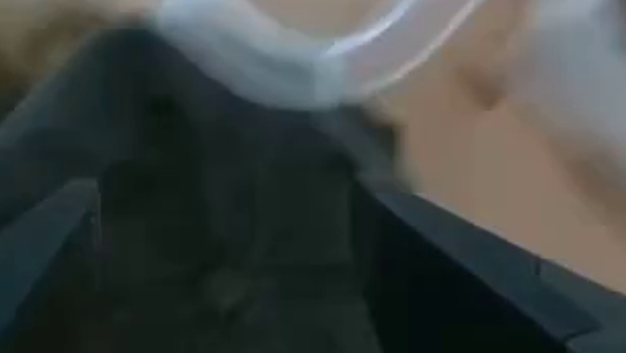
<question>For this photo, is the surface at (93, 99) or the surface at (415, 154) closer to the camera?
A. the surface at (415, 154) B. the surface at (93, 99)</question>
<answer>B.</answer>
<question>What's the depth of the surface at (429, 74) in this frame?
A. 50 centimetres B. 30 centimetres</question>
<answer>B.</answer>
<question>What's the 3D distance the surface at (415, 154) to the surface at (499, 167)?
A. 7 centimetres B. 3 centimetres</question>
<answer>B.</answer>
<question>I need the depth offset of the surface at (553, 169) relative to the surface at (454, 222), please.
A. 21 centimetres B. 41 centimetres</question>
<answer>A.</answer>
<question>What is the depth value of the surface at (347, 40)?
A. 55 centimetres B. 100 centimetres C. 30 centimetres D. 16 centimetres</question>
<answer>C.</answer>
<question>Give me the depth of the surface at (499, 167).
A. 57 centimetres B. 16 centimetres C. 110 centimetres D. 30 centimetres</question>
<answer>D.</answer>
